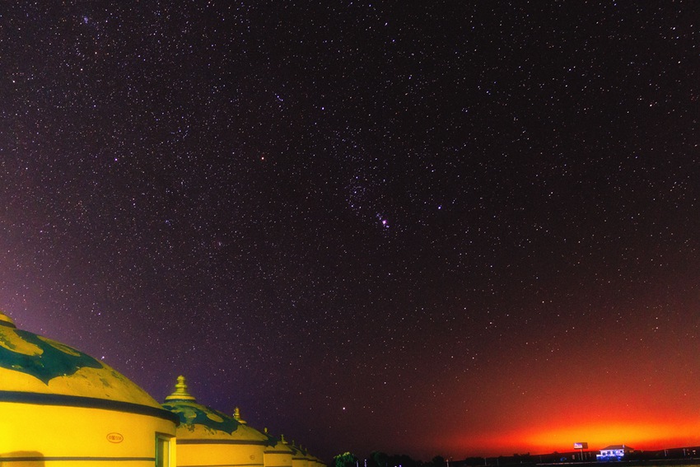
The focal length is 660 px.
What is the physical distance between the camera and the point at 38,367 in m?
11.6

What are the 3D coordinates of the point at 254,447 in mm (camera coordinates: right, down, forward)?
(-3182, 7102, 21828)

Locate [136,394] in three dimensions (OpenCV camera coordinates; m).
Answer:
(-4.35, 3.28, 13.38)

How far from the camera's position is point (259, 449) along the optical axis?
22.2 meters

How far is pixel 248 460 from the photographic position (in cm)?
2131

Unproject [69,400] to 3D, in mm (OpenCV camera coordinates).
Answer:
(-4767, 2842, 11188)

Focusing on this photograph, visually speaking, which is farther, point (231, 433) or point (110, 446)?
point (231, 433)

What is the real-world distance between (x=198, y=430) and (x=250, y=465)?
239 centimetres

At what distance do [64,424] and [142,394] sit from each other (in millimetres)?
3008

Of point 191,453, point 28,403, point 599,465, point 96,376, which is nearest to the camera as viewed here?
point 28,403

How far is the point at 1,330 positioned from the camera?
41.4 feet

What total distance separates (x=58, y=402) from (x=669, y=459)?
276ft

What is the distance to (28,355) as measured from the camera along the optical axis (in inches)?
474

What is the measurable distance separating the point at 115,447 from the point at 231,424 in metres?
11.0

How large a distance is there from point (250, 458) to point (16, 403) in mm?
12073

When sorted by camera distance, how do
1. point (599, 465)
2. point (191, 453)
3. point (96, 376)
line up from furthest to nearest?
point (599, 465), point (191, 453), point (96, 376)

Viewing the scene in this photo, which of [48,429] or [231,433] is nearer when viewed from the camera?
[48,429]

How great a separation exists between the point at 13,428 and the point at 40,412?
1.57 feet

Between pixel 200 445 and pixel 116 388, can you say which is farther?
pixel 200 445

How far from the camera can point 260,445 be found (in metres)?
22.5

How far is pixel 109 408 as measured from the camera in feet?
39.1

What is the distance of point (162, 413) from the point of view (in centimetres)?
1372

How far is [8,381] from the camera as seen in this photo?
10.8m
